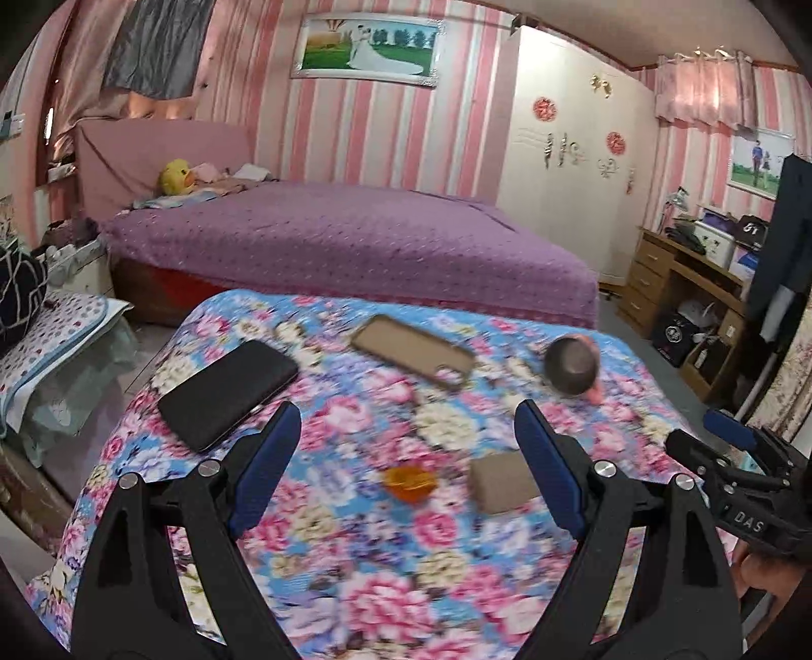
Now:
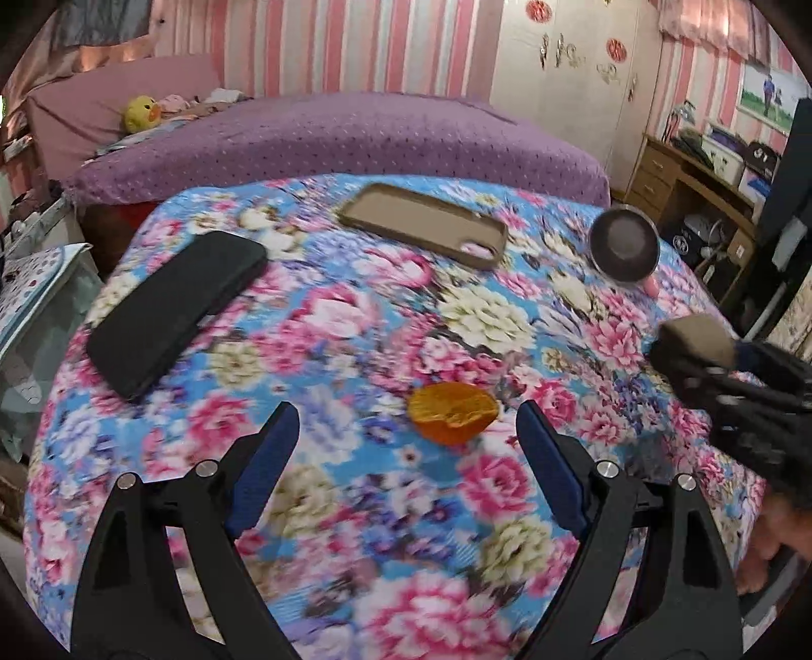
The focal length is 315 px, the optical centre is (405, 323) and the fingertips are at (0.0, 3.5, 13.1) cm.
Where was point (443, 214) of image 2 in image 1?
[427, 344]
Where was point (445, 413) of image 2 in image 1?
[405, 482]
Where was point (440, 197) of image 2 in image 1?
[427, 329]
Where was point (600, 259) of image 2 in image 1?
[551, 377]
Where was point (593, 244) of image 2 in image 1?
[547, 366]
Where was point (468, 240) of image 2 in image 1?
[443, 367]
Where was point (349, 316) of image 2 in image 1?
[354, 418]
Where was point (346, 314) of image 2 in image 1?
[352, 417]
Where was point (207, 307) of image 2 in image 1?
[257, 399]
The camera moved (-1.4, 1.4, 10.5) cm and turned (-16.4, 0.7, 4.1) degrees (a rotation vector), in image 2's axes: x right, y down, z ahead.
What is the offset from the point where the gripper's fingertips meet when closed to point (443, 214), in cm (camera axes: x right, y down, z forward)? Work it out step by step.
In image 1: (427, 344)
Lens distortion: too large to triangulate
Depth: about 28.2 cm
Right of the camera: about 3.5 cm
Down from the camera: about -10.3 cm
From the fingertips = (right, down, depth) - fingertips = (3.5, -10.3, 28.2) - (0.0, 3.5, 13.1) = (3.5, -13.8, 15.1) cm
Would the fingertips close on that exact spot? no
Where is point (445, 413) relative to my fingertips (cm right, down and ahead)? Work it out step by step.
In image 1: (405, 482)
Lens distortion: small
Without the rotation = (405, 482) rotated by (16.4, -0.7, -4.1) degrees = (409, 381)
Shift in x = 409 - 445 = -36 px
Pixels from centre = 409 - 405 = 4 px
Depth = (focal length * move right - pixels from centre * move ahead) / shift = (315 * (-1.4) - 4 * 10.5) / (-36) = (-441 - 42) / (-36) = -483 / (-36) = 13.4 cm
Right of the camera = (x - centre x) * depth / focal length = (445 - 405) * 13.4 / 315 = 1.7 cm
Down from the camera = (y - centre y) * depth / focal length = (413 - 323) * 13.4 / 315 = 3.8 cm
From the fingertips = (right, down, depth) - fingertips = (1.7, 3.8, 13.4) - (0.0, 3.5, 13.1) = (1.7, 0.3, 0.3) cm
Would the fingertips close on that exact spot? yes
